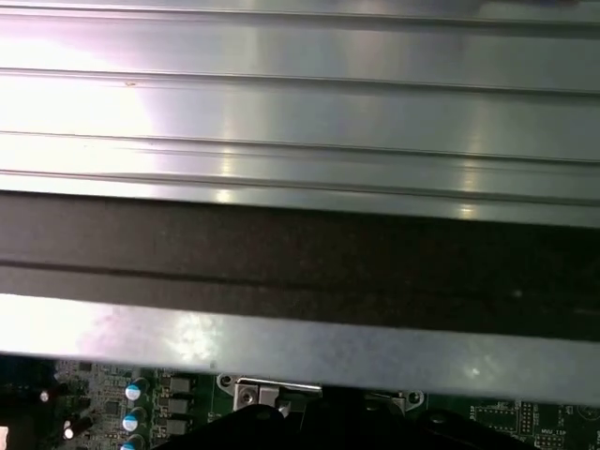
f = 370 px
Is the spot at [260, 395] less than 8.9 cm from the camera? no
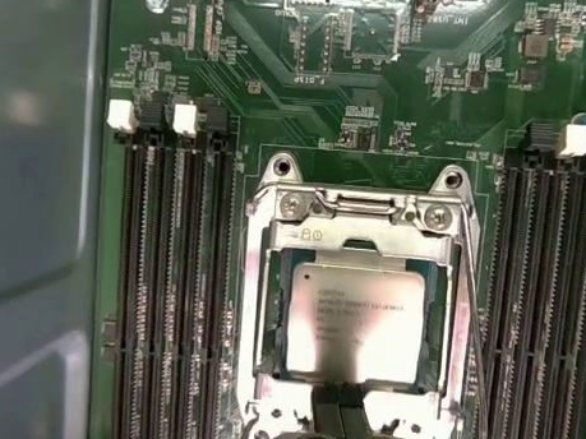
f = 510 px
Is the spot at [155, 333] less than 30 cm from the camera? yes
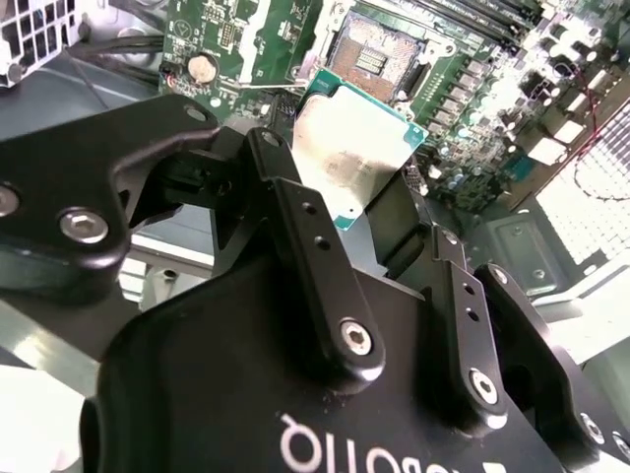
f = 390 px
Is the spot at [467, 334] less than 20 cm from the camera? yes
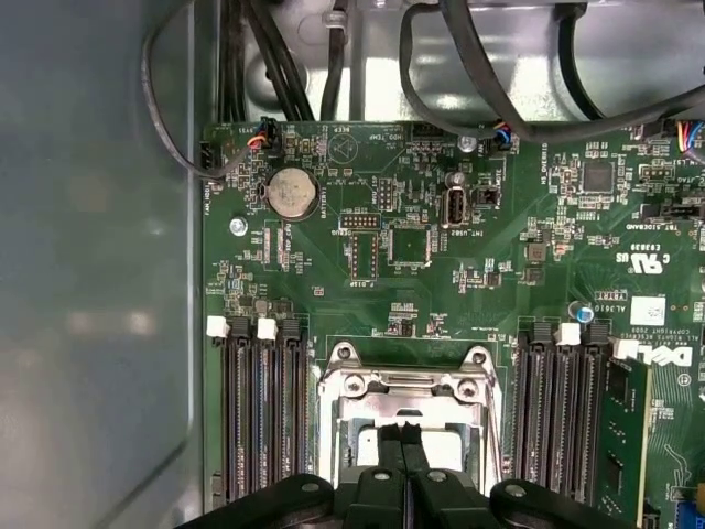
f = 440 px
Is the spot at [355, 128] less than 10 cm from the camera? no
